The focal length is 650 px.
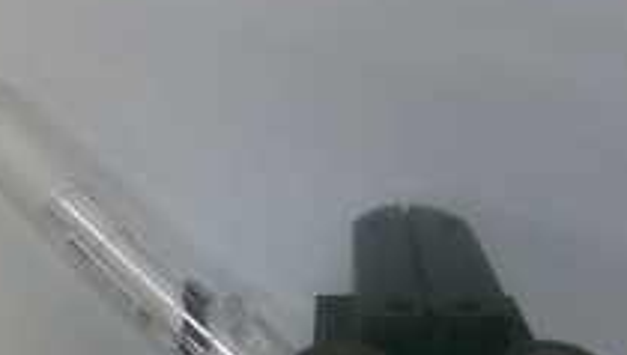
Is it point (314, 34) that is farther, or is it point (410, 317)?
point (314, 34)

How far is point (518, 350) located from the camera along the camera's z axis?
0.232 feet

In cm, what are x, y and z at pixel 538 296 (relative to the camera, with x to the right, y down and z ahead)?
(4.0, 2.1, 11.1)

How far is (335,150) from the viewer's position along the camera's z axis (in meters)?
0.13

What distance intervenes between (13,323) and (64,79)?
0.179 feet

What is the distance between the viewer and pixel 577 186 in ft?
0.39

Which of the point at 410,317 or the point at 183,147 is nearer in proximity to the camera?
the point at 410,317

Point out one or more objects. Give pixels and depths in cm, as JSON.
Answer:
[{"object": "pen", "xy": [76, 213], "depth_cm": 12.5}]

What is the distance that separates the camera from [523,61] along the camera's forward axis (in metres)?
0.13

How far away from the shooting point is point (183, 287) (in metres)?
0.12

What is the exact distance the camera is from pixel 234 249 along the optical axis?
0.399ft

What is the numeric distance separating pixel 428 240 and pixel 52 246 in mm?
75

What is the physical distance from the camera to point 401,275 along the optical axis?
0.269 feet

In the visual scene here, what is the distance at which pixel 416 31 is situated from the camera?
5.56 inches

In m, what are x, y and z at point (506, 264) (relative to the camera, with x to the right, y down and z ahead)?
(0.035, 0.016, 0.114)

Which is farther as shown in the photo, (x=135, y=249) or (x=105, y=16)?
(x=105, y=16)

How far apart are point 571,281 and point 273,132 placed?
6.4 centimetres

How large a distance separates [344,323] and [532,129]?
0.07 meters
